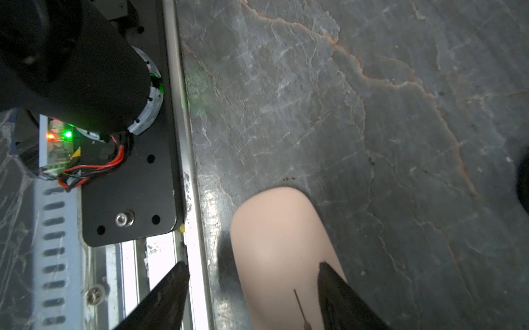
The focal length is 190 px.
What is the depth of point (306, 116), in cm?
13.8
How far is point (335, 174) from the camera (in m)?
0.130
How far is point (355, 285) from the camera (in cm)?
11.9
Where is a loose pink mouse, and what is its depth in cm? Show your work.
Pixel: (280, 228)
Edges: (239, 276), (333, 248)
Size in pixels = sqrt((333 - 239)**2 + (276 - 248)**2) = 98 px
Real size ~ 5.7 cm
Depth = focal length * real size / size in pixels = 190 * 5.7 / 98 = 11.1 cm
